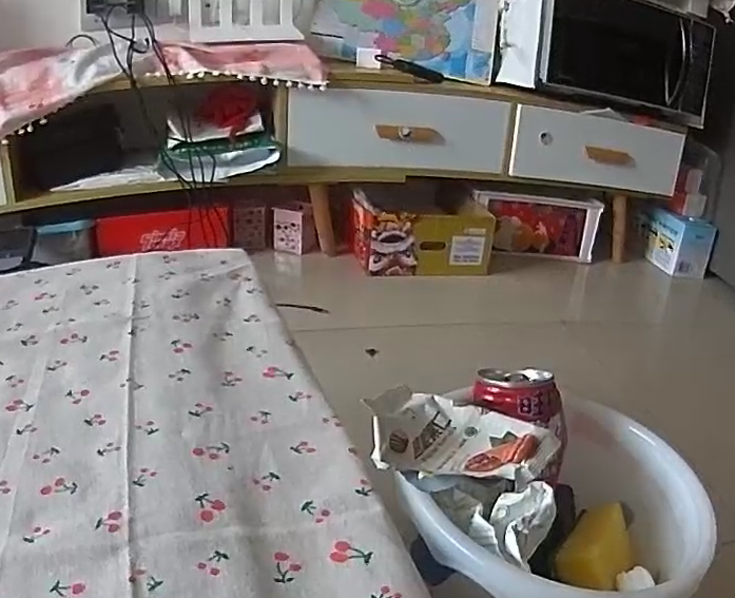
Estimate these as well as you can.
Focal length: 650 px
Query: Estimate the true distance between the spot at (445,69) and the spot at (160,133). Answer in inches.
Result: About 24.9 inches.
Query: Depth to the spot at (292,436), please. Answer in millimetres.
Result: Maybe 331 millimetres.
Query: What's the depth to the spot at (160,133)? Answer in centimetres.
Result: About 130.6 centimetres from the camera.
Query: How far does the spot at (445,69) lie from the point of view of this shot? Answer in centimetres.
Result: Maybe 142.1 centimetres.
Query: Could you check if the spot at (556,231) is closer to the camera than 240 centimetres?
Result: Yes
